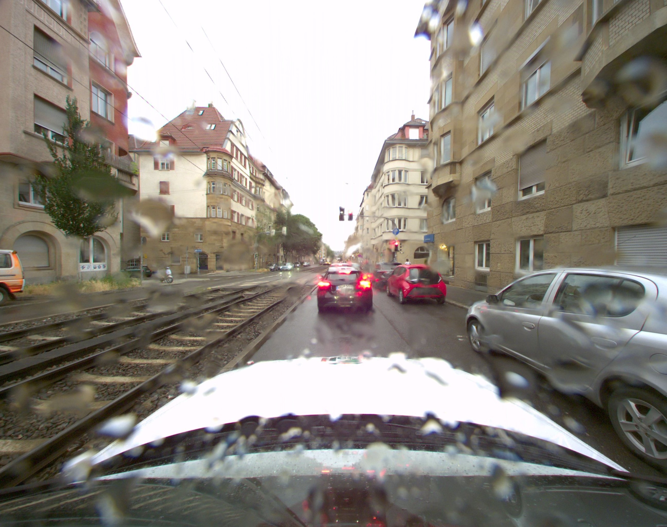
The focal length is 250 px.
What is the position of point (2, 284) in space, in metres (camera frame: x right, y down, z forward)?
(-11.78, 0.79, 8.76)

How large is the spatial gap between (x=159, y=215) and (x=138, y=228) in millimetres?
6745

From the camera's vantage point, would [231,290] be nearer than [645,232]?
No

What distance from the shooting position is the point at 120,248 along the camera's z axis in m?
18.5

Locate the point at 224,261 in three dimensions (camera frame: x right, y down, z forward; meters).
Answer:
(-16.37, -0.13, 35.77)

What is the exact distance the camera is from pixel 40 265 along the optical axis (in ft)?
45.7

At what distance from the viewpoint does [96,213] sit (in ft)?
41.3

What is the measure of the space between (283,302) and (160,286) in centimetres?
1081

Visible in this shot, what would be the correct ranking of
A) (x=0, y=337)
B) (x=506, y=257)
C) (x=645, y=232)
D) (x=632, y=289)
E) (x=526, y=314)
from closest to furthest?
(x=632, y=289)
(x=526, y=314)
(x=0, y=337)
(x=645, y=232)
(x=506, y=257)

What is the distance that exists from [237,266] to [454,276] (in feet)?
112

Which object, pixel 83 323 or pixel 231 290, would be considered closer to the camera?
pixel 83 323

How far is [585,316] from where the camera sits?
240 centimetres

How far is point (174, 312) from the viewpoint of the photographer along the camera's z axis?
7.97 metres

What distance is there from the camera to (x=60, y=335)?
18.5 ft

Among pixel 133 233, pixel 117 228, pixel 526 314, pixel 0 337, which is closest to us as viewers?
pixel 526 314

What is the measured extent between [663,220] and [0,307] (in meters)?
18.8

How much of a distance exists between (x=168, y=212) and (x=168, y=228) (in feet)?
7.02

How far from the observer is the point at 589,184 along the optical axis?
6.77 m

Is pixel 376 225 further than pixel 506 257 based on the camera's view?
Yes

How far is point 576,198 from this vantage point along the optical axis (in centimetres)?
717

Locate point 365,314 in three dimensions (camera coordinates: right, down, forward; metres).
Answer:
(0.82, 1.56, 7.54)

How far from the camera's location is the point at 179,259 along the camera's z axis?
34.8 meters

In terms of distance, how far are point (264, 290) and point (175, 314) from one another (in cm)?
738
